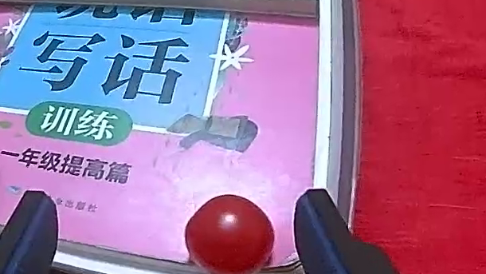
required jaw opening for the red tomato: 3.0 centimetres.
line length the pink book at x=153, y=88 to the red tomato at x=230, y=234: 9.2 centimetres.
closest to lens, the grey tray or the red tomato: The red tomato.
